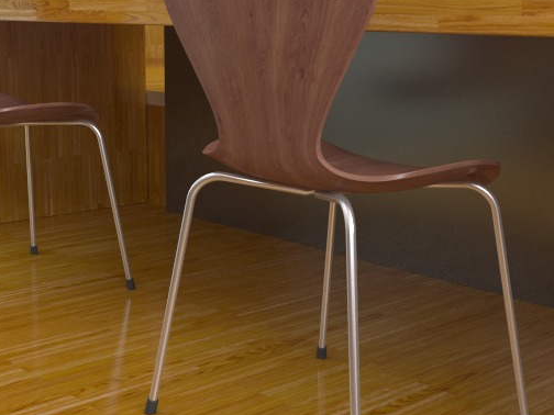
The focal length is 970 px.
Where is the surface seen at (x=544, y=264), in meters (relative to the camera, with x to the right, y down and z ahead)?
(0.54, 0.12, 1.98)

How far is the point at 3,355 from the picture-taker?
1665 mm

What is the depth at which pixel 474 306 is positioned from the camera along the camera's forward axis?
198 centimetres

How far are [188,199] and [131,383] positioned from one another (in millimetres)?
368

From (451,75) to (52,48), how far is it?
1.19 meters

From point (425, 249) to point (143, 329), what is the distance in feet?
2.36

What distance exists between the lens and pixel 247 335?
179 centimetres

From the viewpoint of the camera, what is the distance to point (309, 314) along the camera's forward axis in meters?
1.92

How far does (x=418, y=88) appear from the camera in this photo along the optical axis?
7.10 ft

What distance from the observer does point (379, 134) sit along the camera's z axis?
2.26m

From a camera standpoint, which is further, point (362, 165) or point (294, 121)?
point (362, 165)

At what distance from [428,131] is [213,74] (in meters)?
0.99

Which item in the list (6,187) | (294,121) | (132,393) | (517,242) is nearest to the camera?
(294,121)

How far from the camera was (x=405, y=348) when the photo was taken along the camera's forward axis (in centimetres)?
173

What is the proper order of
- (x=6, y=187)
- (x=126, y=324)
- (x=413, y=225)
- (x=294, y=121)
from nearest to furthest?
1. (x=294, y=121)
2. (x=126, y=324)
3. (x=413, y=225)
4. (x=6, y=187)

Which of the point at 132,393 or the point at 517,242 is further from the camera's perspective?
the point at 517,242

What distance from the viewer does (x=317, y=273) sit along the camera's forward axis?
7.28 ft

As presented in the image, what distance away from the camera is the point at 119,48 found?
2873 millimetres

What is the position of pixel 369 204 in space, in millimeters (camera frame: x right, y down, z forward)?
(220, -6, 2312)

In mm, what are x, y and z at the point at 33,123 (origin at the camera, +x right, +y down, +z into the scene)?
(-513, -177, 2057)

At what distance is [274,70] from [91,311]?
91 cm

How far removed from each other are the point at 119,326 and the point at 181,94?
1101mm

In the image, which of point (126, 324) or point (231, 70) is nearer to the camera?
point (231, 70)
